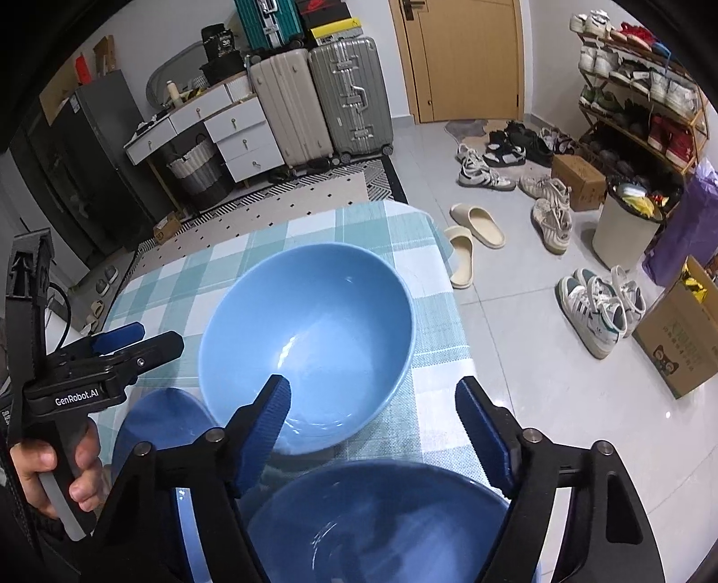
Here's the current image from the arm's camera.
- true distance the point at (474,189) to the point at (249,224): 49 inches.
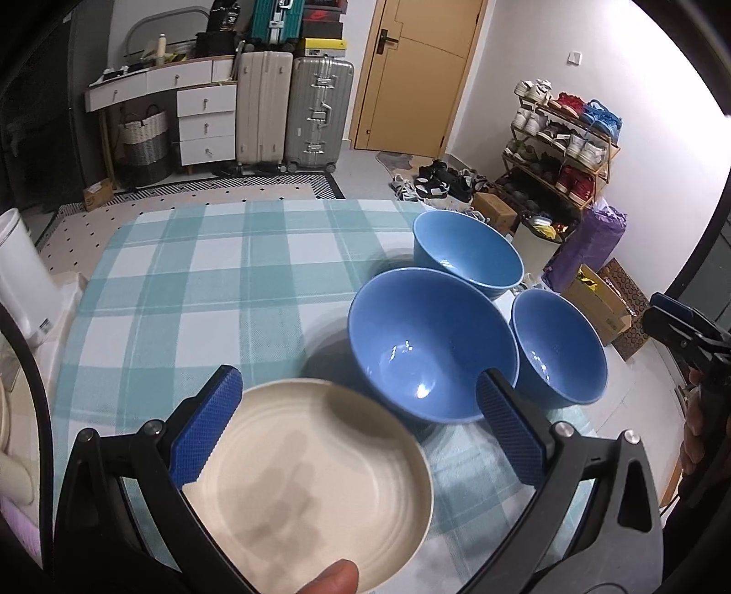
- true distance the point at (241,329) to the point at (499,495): 16 inches.
